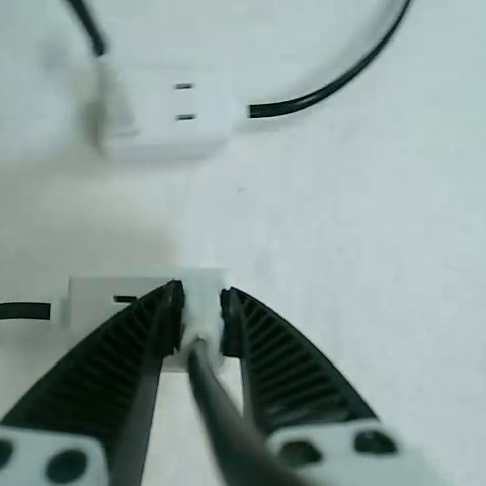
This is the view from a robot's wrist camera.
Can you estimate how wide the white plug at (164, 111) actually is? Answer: 3.3 centimetres.
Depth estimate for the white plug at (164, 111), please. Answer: 15.9 centimetres.
